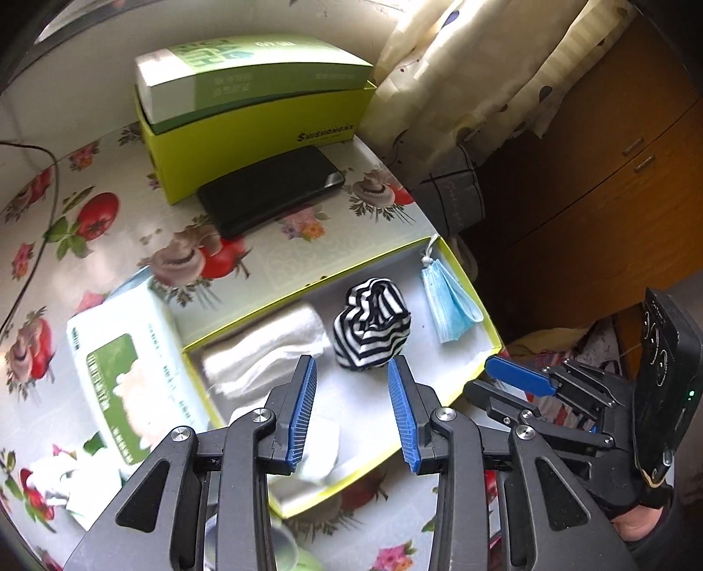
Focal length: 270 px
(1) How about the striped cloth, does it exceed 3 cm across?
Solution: Yes.
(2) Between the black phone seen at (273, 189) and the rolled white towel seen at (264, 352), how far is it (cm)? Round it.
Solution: The rolled white towel and the black phone are 18 cm apart.
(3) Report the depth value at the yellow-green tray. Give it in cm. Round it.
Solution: Measured from the camera, the yellow-green tray is 27 cm away.
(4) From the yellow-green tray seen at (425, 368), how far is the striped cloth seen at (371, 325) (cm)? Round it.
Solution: Measured point to point, the yellow-green tray and the striped cloth are 9 cm apart.
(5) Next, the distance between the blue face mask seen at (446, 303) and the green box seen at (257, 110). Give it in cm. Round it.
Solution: distance from the blue face mask to the green box is roughly 27 cm
